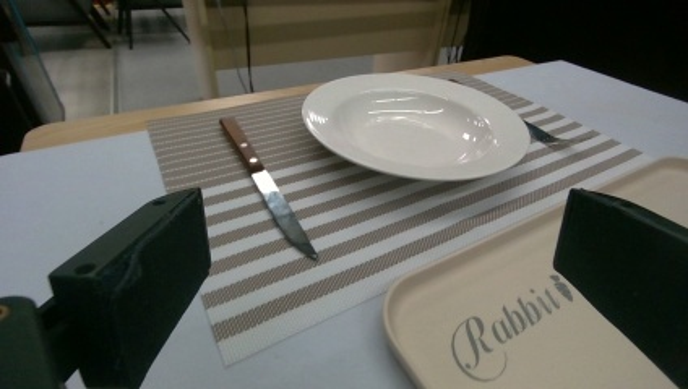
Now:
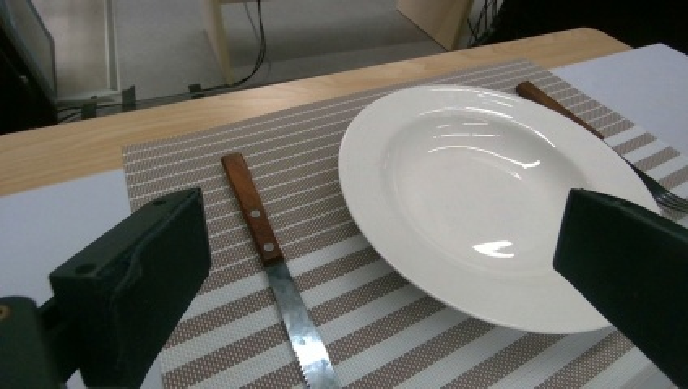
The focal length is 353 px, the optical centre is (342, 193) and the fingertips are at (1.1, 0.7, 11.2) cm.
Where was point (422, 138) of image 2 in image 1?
[365, 105]
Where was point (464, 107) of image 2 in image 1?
[396, 86]
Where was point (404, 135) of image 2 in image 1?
[352, 102]
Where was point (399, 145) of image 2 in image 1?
[348, 107]
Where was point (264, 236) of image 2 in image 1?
[249, 155]
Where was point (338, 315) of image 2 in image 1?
[305, 196]
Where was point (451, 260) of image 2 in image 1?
[389, 161]
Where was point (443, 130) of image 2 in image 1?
[382, 101]
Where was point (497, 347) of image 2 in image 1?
[423, 209]
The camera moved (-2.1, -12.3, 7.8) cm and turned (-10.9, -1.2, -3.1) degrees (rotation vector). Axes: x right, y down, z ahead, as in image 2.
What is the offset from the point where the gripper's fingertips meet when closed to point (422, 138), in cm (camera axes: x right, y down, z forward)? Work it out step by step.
In image 1: (365, 105)
Lens distortion: small
Without the rotation = (365, 105) rotated by (10.9, 1.2, 3.1) degrees = (381, 31)
Disparity in y = 31 - 138 = -107 px
Pixels from centre = 31 - 193 = -162 px
Depth = (focal length * move down - pixels from centre * move ahead) / disparity = (353 * (-12.3) - (-162) * 7.8) / (-107) = (-4341.9 - (-1263.6)) / (-107) = -3078.3 / (-107) = 28.8 cm
Right of the camera = (x - centre x) * depth / focal length = (422 - 342) * 28.8 / 353 = 6.5 cm
Down from the camera = (y - centre y) * depth / focal length = (138 - 193) * 28.8 / 353 = -4.5 cm
From the fingertips = (right, down, depth) - fingertips = (6.5, -4.5, 28.8) - (1.1, 0.7, 11.2) = (5.4, -5.2, 17.6) cm
Between the fingers? no
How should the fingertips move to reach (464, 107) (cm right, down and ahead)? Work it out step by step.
In image 1: (396, 86)
Lens distortion: small
Without the rotation = (396, 86) rotated by (10.9, 1.2, 3.1) degrees = (416, 10)
Disparity in y = 10 - 107 = -97 px
Pixels from centre = 10 - 193 = -183 px
Depth = (focal length * move down - pixels from centre * move ahead) / disparity = (353 * (-12.3) - (-183) * 7.8) / (-97) = (-4341.9 - (-1427.4)) / (-97) = -2914.5 / (-97) = 30.0 cm
Right of the camera ~ 10.5 cm
Down from the camera ~ -7.4 cm
From the fingertips = (right, down, depth) - fingertips = (10.5, -7.4, 30.0) - (1.1, 0.7, 11.2) = (9.4, -8.1, 18.8) cm
Between the fingers? no
